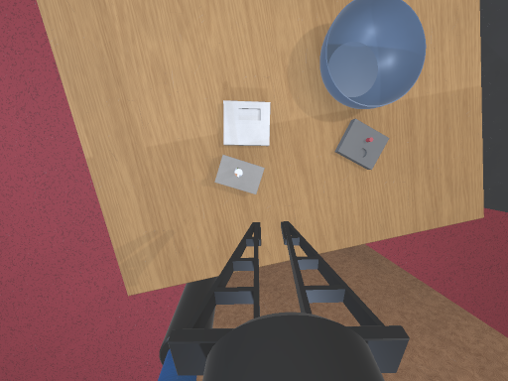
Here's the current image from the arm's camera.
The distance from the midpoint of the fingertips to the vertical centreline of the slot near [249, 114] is 12.8 cm.
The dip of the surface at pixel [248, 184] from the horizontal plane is 0 deg.
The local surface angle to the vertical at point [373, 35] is 44 deg.
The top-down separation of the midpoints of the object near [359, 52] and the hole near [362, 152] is 13.9 cm.
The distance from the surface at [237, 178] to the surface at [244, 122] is 9.1 cm.
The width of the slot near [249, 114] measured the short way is 1.8 cm.
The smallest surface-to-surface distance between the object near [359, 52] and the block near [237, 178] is 15.1 cm.
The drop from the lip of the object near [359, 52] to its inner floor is 6.2 cm.
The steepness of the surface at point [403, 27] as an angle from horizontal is 79 deg.
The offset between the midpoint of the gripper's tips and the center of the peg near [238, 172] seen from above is 4.6 cm.
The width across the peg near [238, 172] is 1.1 cm.
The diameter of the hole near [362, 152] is 1.6 cm.
